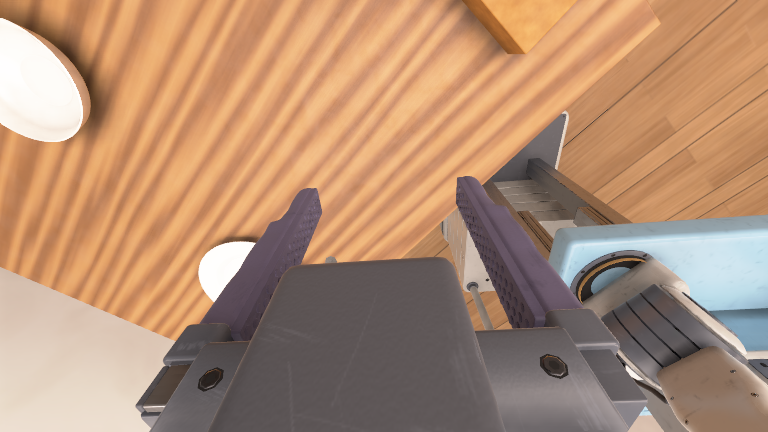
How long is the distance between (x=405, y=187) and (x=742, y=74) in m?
1.992

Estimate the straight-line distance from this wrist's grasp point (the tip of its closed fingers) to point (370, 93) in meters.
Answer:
0.371

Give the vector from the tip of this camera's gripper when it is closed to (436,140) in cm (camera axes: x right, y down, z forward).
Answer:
(9.5, -12.7, 35.2)

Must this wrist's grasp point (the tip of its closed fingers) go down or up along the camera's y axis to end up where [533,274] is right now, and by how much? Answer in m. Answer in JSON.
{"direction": "down", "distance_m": 0.031}

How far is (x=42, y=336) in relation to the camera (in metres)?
1.090

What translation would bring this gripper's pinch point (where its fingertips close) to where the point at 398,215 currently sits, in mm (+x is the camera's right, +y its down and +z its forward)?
(29, 11, 433)

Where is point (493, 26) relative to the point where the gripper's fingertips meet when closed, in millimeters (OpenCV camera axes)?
(153, -256, 232)

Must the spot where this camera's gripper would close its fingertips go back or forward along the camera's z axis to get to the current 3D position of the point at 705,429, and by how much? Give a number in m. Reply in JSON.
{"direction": "forward", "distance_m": 0.080}

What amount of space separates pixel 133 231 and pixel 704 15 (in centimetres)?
229.1

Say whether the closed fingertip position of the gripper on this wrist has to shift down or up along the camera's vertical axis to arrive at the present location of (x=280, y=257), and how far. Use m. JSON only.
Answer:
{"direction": "down", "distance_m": 0.029}

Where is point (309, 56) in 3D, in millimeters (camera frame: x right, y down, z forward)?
(-120, -258, 456)

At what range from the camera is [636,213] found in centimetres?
176.9

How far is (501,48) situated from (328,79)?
28.2 centimetres

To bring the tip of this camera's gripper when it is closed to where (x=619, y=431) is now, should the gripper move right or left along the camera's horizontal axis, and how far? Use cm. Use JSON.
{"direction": "right", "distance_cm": 3.5}

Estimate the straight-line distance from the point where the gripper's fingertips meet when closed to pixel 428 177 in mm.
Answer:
403

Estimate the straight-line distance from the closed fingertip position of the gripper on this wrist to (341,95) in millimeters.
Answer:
378

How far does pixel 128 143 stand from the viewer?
531 mm

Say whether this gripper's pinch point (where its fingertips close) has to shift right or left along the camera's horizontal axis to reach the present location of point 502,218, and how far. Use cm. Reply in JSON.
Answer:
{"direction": "right", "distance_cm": 4.8}

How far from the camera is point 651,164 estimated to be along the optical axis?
1610 mm

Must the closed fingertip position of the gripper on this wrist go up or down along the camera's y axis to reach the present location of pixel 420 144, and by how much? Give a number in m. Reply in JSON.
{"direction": "up", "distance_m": 0.121}
